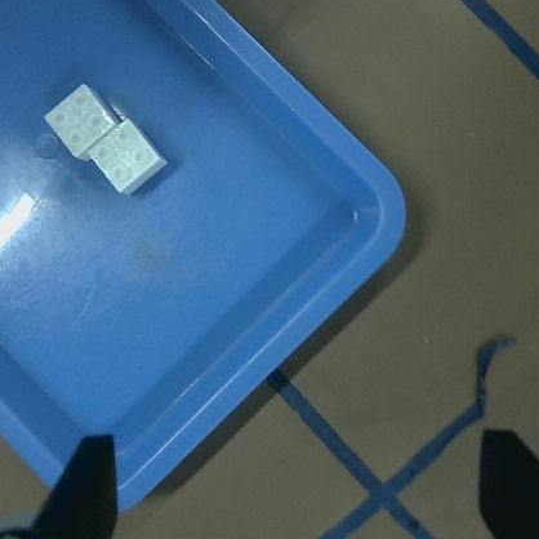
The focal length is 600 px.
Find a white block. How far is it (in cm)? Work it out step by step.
Location: (128, 159)
Edges: (107, 134), (145, 180)
Span in pixels = sqrt((145 - 107)^2 + (180 - 134)^2) = 60 px
Real span ≈ 3.5 cm
Depth = focal length * real span / span in pixels = 600 * 3.5 / 60 = 35.0 cm
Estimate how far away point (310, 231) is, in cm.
35.8
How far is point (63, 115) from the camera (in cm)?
35.3
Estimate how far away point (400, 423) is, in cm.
35.2
